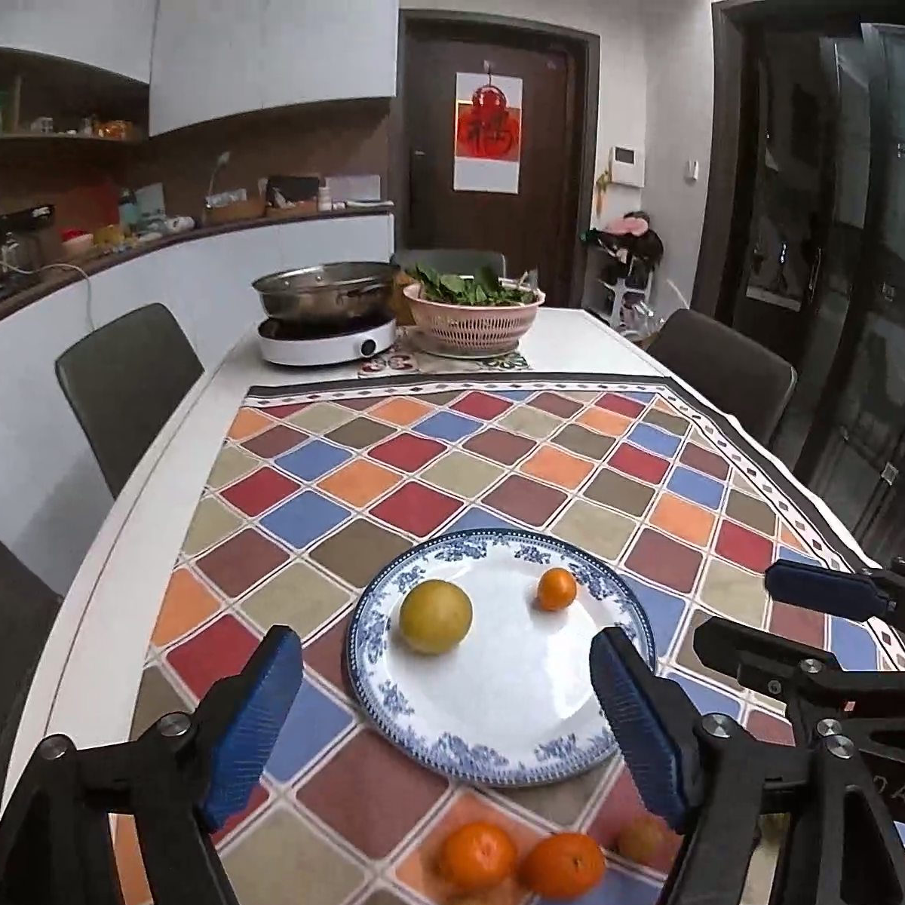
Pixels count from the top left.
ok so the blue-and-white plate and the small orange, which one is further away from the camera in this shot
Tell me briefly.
It's the small orange.
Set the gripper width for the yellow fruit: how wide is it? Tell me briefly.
I'd estimate 5cm.
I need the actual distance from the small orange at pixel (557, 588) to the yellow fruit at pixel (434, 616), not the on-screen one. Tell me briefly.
Approximately 10cm.
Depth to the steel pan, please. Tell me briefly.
Looks like 68cm.
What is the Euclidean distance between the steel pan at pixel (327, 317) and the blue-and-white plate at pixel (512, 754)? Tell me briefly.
Roughly 67cm.
